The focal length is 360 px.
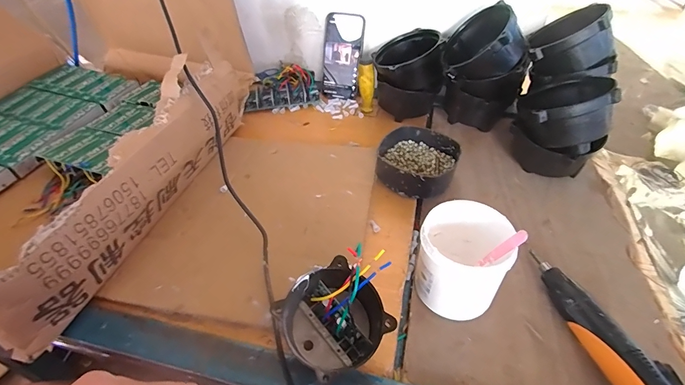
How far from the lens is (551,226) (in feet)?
1.673

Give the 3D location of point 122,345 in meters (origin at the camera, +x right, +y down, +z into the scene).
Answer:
(-0.237, 0.166, 0.387)

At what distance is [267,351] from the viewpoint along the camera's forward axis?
382 mm

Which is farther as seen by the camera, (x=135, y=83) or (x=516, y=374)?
(x=135, y=83)

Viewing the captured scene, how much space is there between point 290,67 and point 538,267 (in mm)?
611

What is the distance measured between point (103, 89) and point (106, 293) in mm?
385

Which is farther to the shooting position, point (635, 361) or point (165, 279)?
point (165, 279)

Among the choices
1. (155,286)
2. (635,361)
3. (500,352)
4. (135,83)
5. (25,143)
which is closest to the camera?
(635,361)

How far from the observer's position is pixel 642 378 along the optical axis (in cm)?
32.8

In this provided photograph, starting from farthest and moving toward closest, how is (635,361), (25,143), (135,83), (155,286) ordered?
(135,83)
(25,143)
(155,286)
(635,361)

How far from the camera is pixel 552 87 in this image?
0.595 meters

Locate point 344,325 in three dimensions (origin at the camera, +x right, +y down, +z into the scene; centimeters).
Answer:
(0.2, 13.2, 35.7)

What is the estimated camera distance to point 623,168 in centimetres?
134.7

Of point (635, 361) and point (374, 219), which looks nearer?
point (635, 361)

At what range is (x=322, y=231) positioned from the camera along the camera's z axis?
499mm

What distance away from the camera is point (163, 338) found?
394 mm

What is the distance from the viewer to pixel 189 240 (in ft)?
1.615

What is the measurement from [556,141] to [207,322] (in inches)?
20.83

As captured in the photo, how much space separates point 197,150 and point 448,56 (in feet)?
1.548

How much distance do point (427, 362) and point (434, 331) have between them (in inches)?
1.44

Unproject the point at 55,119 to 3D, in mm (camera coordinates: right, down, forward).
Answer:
(-450, -115, 562)

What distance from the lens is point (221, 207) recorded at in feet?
1.745

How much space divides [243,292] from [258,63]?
0.574 metres
